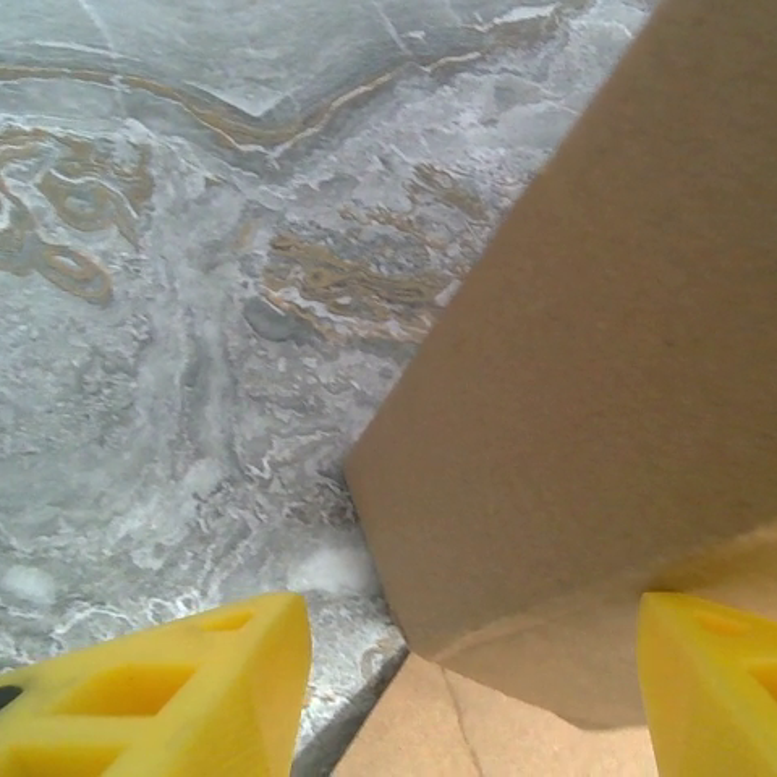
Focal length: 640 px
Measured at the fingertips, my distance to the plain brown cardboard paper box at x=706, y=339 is 5.3 centimetres.
